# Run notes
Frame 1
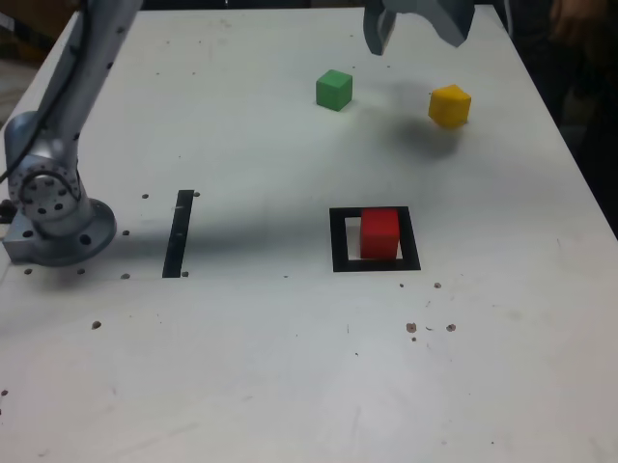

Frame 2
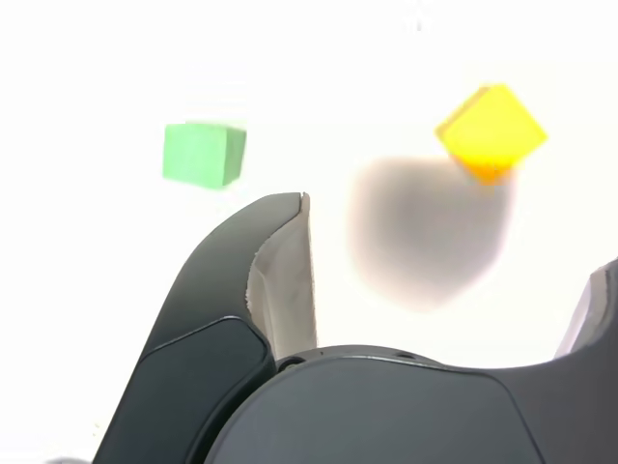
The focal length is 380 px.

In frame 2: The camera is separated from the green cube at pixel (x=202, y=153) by 8.8in.
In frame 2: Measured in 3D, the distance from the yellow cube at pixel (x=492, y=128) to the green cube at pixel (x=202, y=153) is 6.6in.
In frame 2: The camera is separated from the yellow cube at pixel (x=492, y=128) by 8.3in.
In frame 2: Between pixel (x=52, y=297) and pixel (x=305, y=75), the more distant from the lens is pixel (x=52, y=297).
